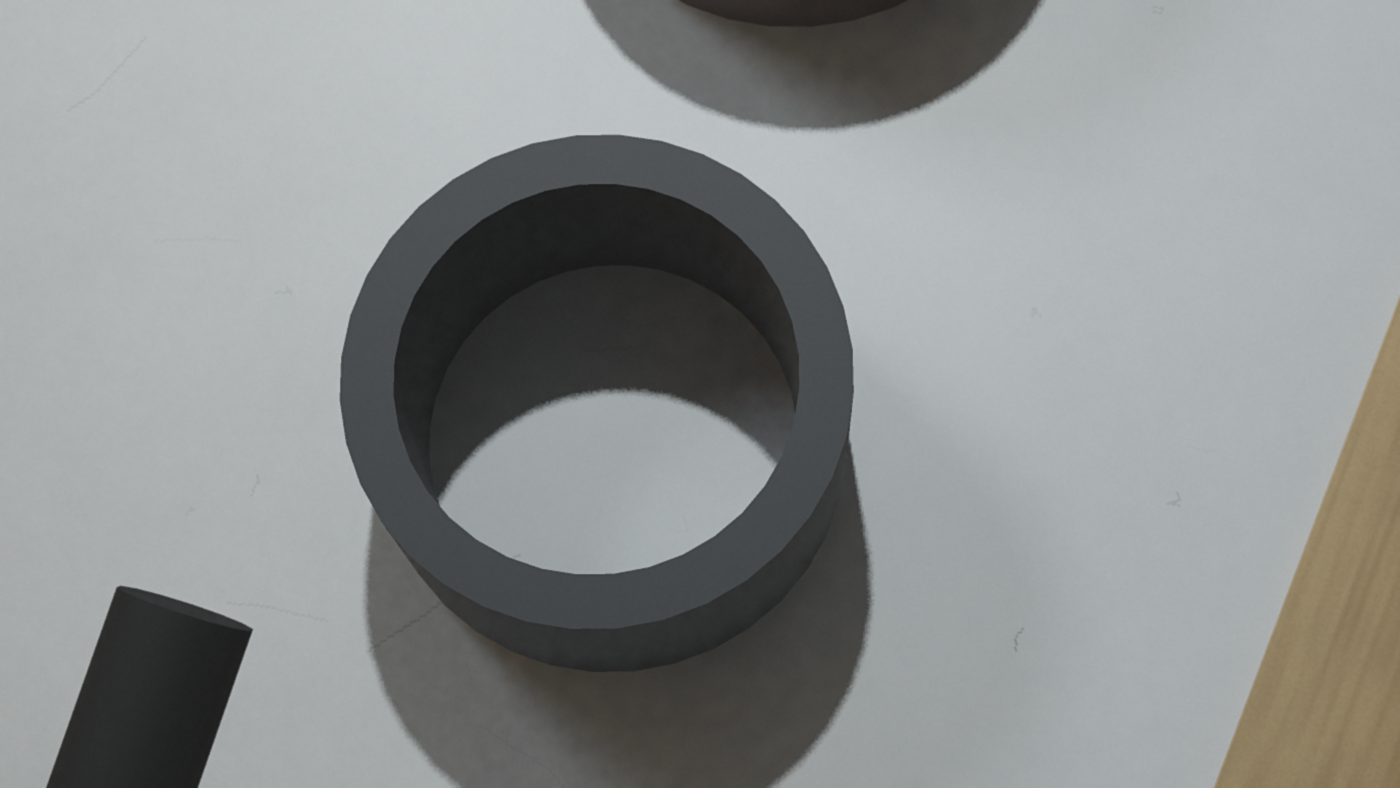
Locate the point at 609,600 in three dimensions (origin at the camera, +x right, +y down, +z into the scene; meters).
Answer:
(-0.016, 0.038, 0.439)

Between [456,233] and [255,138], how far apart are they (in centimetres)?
8.0

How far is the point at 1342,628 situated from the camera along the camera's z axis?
0.479 metres

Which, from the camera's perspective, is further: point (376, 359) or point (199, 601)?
point (199, 601)

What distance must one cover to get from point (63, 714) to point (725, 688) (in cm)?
13.3

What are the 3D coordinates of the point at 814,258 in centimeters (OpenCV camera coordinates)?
(2.2, -2.6, 45.6)

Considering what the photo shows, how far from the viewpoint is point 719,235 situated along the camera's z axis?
0.466m

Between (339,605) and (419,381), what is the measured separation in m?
0.049

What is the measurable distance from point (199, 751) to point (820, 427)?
0.135 meters

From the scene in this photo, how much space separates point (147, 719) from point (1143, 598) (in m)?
0.211

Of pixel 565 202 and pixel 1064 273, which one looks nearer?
pixel 565 202

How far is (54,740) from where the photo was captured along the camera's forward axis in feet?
1.587

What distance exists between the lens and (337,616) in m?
0.489

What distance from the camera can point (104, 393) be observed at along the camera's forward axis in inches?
19.81

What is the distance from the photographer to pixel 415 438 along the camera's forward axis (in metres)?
0.477

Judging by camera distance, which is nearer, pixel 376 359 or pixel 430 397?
pixel 376 359

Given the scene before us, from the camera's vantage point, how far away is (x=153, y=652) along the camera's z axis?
1.186 feet

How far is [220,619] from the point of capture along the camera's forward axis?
373mm

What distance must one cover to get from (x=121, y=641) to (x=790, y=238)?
0.509 ft

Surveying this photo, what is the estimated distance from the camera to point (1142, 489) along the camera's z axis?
0.491 metres

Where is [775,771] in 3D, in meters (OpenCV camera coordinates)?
(0.015, 0.075, 0.477)
